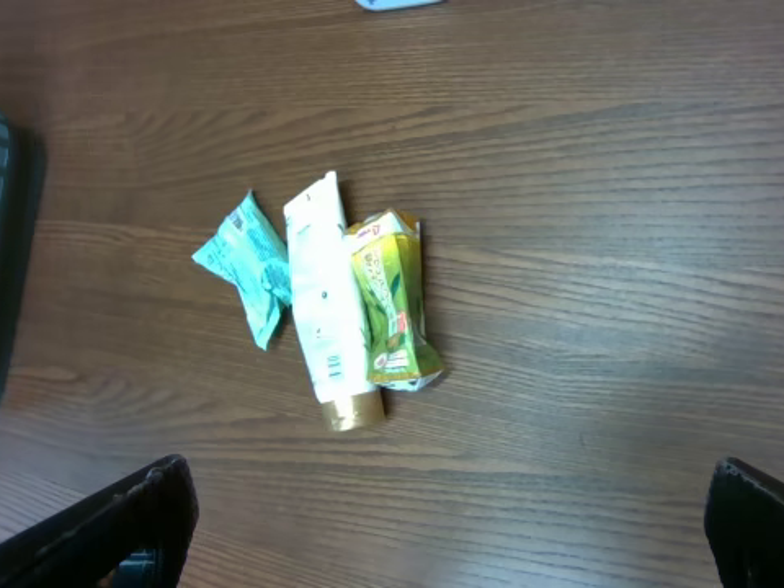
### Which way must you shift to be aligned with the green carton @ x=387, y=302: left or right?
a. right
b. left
b.

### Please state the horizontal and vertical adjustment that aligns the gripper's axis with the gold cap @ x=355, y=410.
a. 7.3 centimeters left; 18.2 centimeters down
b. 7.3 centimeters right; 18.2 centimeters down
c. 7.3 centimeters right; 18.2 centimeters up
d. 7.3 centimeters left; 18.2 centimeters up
a.

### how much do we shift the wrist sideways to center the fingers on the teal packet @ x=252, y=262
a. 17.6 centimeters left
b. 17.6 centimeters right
a.

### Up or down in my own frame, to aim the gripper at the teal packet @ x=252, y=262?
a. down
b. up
a.

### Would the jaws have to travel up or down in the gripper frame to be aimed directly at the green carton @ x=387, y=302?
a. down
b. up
a.

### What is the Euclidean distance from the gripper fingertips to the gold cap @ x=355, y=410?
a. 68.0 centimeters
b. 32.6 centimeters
b.

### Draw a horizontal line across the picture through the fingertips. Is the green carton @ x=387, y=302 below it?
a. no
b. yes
a.

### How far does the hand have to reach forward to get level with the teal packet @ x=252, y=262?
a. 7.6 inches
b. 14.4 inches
b.

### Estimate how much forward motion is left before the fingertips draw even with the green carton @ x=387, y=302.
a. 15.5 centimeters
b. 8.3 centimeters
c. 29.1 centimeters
c.

